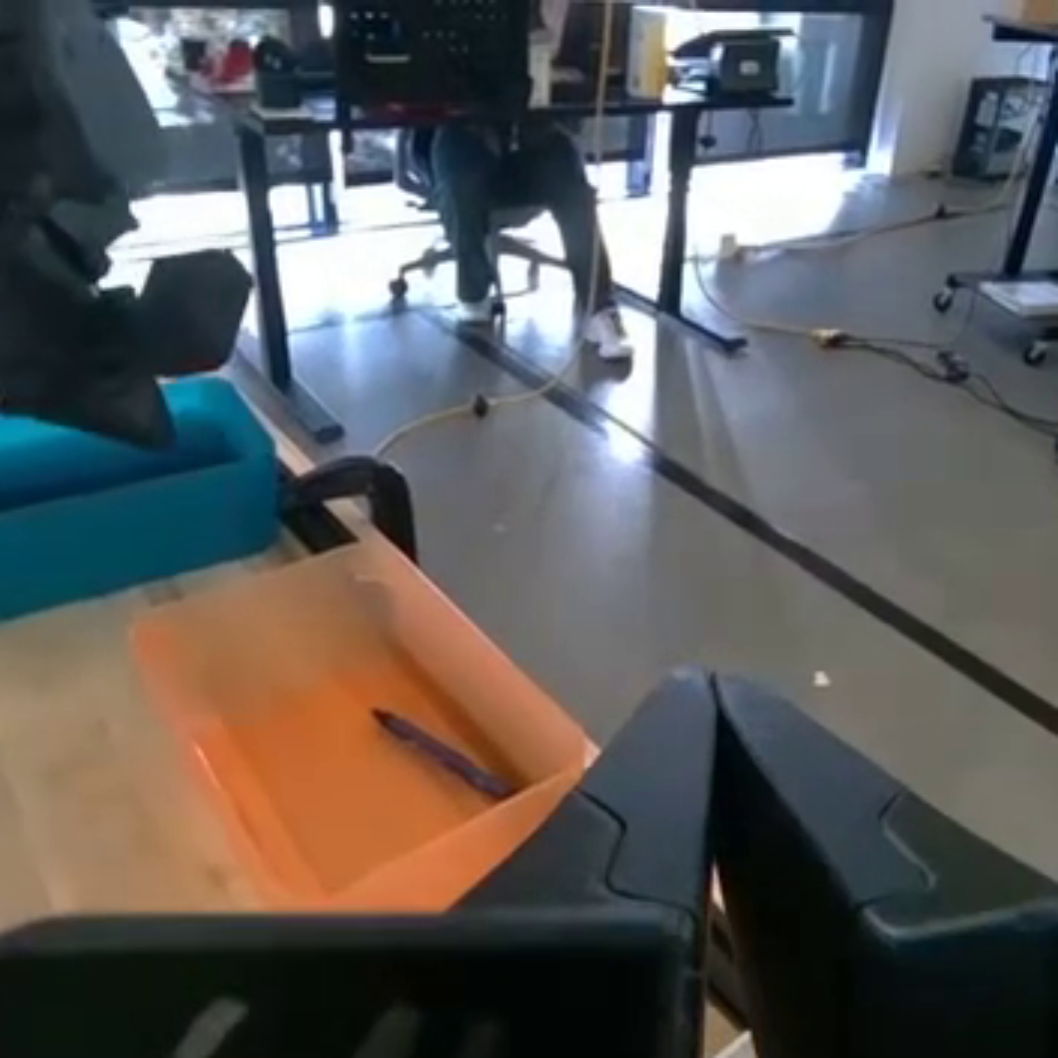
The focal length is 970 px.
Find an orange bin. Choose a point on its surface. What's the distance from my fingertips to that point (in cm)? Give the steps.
Where the fingertips would meet: pixel (722, 706), depth: about 10.9 cm
Orange bin: pixel (331, 639), depth: about 49.6 cm
Forward = object depth - fingertip depth = 49.6 - 10.9 = 38.7 cm
Right of the fingertips: about -16.2 cm
Down from the fingertips: about 3.2 cm
Distance = sqrt(forward^2 + right^2 + down^2) = sqrt(38.7^2 + (-16.2)^2 + 3.2^2) = 42.1 cm
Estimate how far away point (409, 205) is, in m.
3.572
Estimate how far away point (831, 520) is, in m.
2.366
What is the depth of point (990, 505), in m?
2.486
